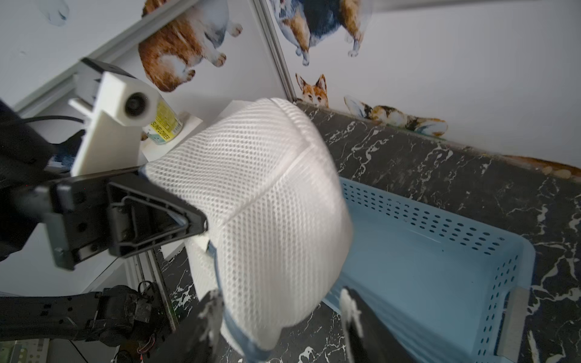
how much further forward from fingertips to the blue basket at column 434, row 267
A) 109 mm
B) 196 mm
B

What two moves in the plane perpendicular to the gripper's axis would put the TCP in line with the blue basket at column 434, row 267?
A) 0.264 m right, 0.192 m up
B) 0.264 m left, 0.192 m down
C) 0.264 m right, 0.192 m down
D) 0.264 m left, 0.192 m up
C

